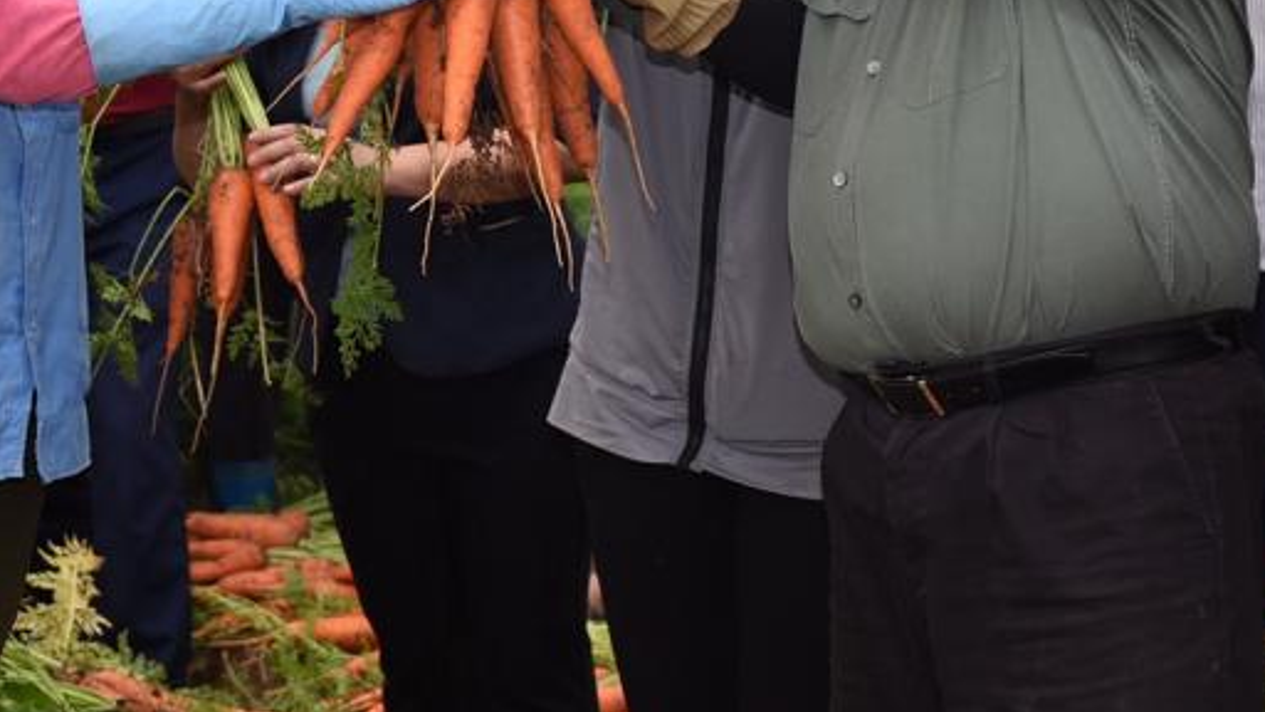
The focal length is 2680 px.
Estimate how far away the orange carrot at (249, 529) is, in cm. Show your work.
Endpoints: (187, 531), (311, 526)
True size ≈ 29.1 cm
Apparent size = sqrt((311 - 187)^2 + (531 - 526)^2) = 124 px
Distance = focal length * true size / apparent size = 2680 * 29.1 / 124 = 628.9 cm
